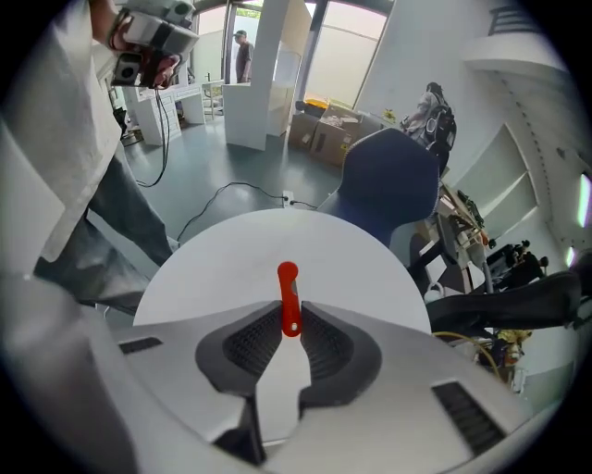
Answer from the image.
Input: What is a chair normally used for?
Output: Sitting on
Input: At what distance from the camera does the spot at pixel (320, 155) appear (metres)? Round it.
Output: ~1.77 m.
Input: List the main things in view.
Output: Gripper, red object, round table, dark blue chair, cardboard boxes, cables, people
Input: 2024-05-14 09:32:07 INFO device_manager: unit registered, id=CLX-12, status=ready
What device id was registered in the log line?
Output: CLX-12
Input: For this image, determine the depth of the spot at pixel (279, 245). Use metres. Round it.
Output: ~0.23 m.
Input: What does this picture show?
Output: A wide-angle view of a gripper holding a small red object over a round white table, in a bright room with people, a chair and boxes in the background.
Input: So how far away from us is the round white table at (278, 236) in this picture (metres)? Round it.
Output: ~0.23 m.
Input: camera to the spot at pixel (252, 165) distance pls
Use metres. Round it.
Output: ~1.44 m.
